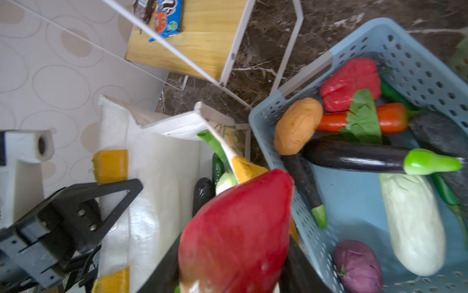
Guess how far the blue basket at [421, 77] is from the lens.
19.1 centimetres
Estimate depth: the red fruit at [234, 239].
6.7 centimetres
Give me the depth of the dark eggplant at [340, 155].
22.9 centimetres
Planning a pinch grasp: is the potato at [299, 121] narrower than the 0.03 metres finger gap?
No
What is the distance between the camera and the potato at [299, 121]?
23.5 centimetres
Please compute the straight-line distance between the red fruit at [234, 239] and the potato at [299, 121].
20.4 centimetres
